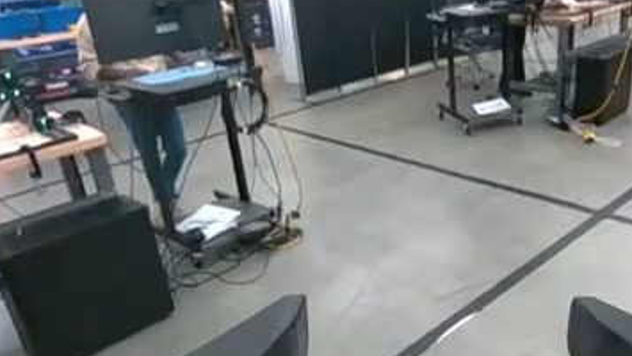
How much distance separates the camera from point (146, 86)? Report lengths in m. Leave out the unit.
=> 2.96
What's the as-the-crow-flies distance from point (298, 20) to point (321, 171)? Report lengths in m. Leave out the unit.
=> 1.91
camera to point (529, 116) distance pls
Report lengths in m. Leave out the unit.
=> 4.69
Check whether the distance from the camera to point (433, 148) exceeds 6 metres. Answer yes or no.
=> No
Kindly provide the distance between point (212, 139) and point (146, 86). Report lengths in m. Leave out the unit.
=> 1.87
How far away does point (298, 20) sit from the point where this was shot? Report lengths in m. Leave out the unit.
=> 5.52
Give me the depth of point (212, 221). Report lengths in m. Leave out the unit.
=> 3.35
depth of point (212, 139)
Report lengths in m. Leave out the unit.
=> 4.82
